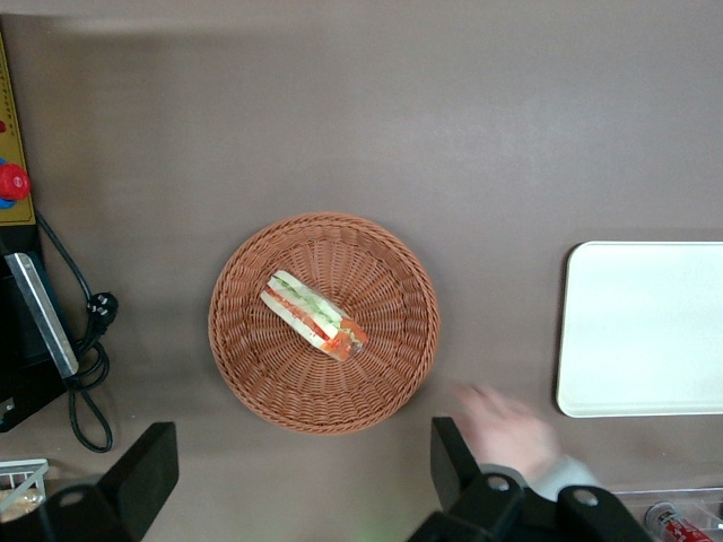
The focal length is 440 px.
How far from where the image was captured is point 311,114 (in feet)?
1.864

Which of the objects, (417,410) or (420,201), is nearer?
(420,201)

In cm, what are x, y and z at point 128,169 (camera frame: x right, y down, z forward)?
(-30.6, -13.8, 56.4)

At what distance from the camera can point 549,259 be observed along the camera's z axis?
62.0 centimetres

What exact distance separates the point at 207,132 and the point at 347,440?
470mm

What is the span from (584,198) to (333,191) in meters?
0.349

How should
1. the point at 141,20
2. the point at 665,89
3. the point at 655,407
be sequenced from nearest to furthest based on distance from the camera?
the point at 141,20 → the point at 665,89 → the point at 655,407

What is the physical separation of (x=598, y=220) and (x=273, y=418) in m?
0.523

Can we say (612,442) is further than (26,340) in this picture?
Yes

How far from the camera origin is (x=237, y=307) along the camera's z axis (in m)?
0.576

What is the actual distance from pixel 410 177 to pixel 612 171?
0.285m

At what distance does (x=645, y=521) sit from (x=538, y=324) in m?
0.380

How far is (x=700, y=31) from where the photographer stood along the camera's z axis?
0.585 m

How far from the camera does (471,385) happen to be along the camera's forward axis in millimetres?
642

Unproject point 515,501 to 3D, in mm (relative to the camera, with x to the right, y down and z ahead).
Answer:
(35, 51, 99)

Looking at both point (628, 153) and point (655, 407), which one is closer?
point (628, 153)

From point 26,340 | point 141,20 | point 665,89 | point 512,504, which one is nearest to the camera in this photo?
point 512,504

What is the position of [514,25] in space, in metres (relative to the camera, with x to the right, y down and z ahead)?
(0.196, -0.328, 0.568)

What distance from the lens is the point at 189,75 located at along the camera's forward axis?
55.1 cm

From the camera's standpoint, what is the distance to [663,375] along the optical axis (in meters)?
0.658

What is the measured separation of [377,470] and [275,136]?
19.66 inches

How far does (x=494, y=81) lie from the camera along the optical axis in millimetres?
577

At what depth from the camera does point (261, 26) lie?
0.548 m
